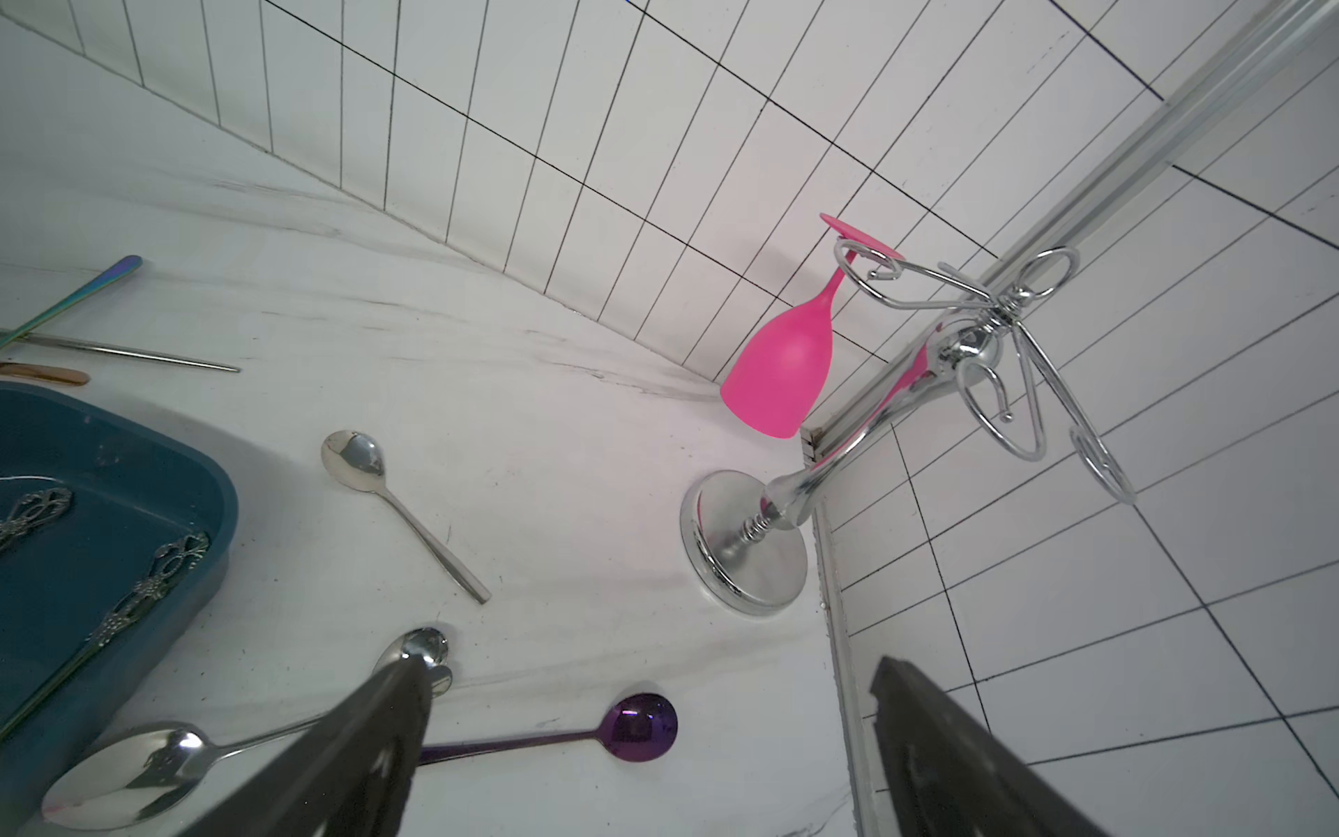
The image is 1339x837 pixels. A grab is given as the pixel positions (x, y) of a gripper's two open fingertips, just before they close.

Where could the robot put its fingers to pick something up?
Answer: [[634, 783], [635, 681]]

